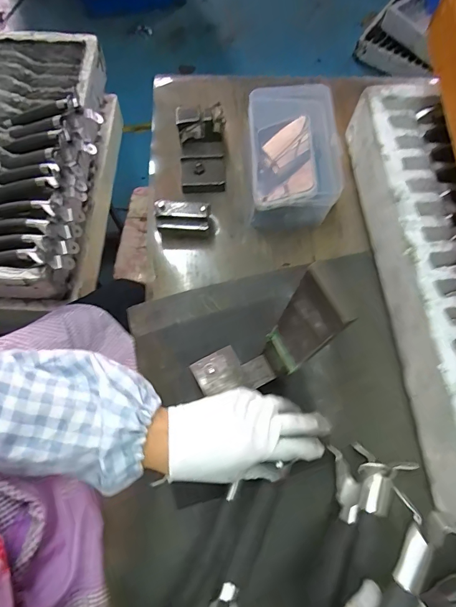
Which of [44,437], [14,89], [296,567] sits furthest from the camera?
[14,89]

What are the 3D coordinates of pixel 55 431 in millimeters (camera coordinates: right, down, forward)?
(-144, 107, 329)

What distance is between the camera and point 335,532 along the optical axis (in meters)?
0.415

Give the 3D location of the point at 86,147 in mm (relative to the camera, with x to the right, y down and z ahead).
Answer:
(-248, -273, 689)

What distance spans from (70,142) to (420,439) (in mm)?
688

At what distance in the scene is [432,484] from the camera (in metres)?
0.431

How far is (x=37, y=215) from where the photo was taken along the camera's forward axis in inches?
24.82

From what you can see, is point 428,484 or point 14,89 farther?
point 14,89

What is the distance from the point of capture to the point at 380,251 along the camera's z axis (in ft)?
1.687

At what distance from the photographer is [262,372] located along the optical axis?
430 mm

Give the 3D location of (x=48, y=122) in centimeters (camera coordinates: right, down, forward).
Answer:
(-32.2, -32.7, 71.0)

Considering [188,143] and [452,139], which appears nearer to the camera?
[452,139]

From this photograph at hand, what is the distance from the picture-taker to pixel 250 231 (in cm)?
55.8

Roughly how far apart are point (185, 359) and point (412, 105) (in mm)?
475

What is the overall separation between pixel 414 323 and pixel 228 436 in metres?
0.250

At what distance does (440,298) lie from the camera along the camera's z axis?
0.434m

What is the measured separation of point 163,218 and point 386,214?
0.930 feet

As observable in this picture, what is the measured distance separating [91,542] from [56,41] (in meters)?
0.911

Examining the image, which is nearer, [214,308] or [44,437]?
[44,437]

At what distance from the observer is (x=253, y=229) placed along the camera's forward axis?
0.558 meters

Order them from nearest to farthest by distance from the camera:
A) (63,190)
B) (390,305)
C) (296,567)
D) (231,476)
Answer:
(231,476) → (296,567) → (390,305) → (63,190)

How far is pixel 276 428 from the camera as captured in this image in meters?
0.369

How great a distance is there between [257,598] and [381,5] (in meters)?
2.590
